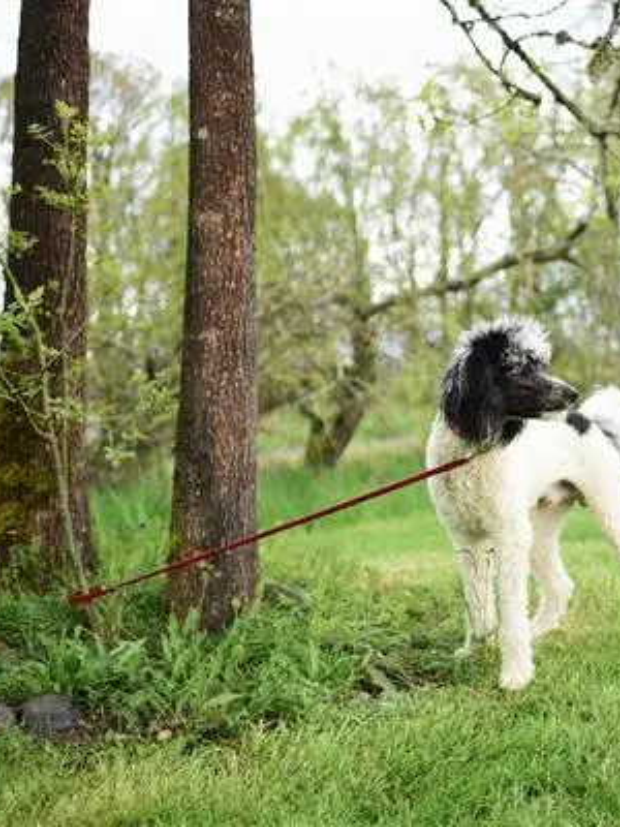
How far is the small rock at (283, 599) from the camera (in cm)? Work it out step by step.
Endpoints: (262, 594), (310, 604)
True size ≈ 21.5 cm
Size in pixels = √((310 - 262)² + (604 - 594)²) = 49 px
Focal length ≈ 1220 px
Distance from the camera = focal length · true size / size in pixels = 1220 · 21.5 / 49 = 535.3 cm
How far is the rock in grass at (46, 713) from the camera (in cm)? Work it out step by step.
Endpoints: (18, 715), (81, 715)
True size ≈ 21.5 cm
Size in pixels = 81 - 18 = 63 px
Distance from the camera = focal length · true size / size in pixels = 1220 · 21.5 / 63 = 416.3 cm
